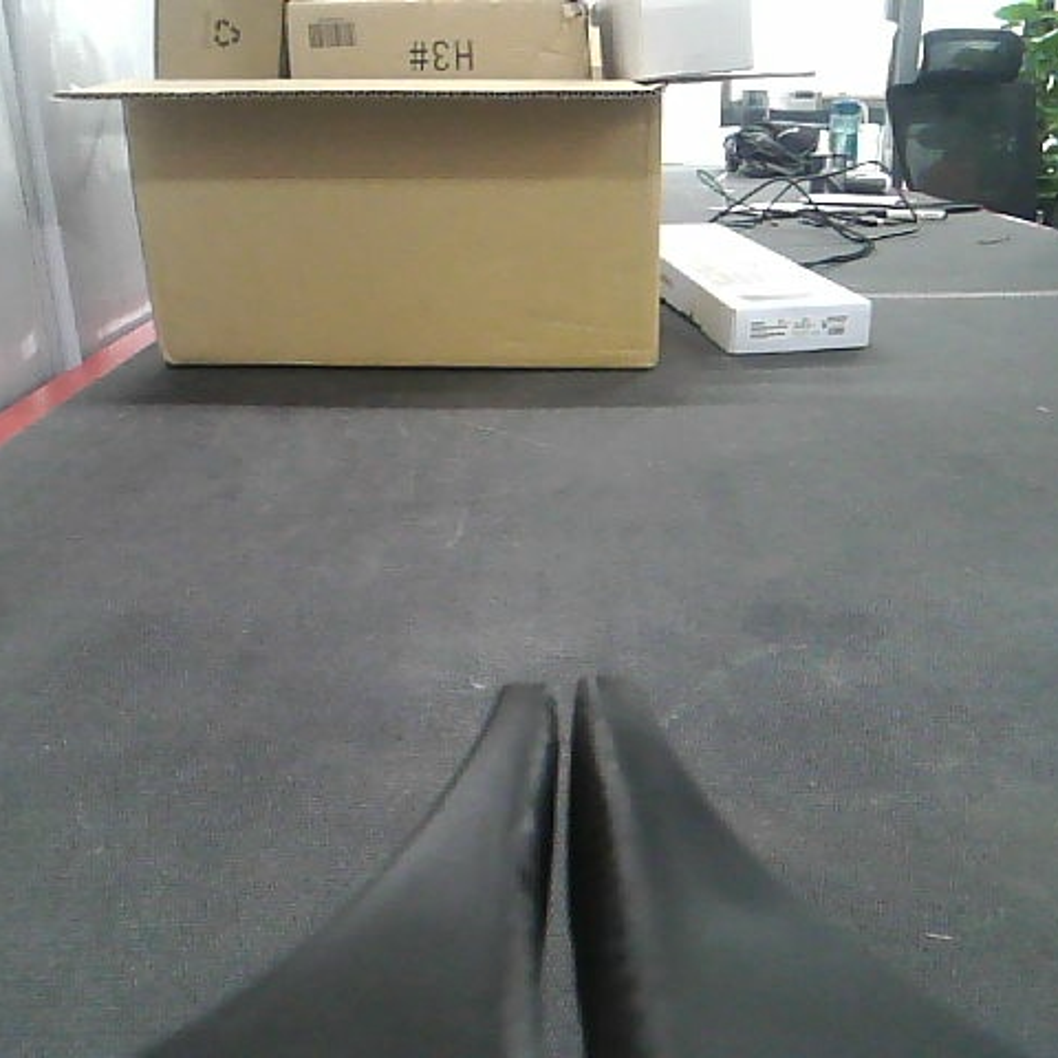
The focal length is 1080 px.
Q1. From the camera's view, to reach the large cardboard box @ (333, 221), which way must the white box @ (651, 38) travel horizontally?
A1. Left

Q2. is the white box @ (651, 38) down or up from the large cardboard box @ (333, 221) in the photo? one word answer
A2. Up

